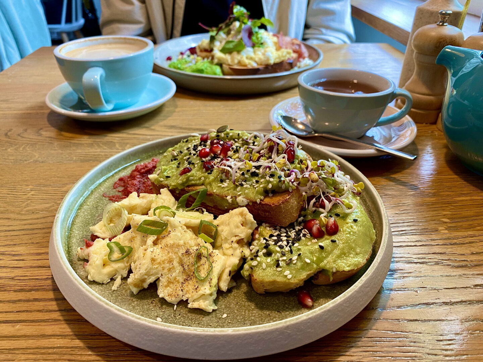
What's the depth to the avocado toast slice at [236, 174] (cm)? 36.7 cm
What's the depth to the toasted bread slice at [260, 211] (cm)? 35.5 cm
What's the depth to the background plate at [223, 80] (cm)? 61.3 cm
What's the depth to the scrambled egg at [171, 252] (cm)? 31.9 cm
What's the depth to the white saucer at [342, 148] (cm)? 48.4 cm
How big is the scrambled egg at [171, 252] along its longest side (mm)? 122 mm
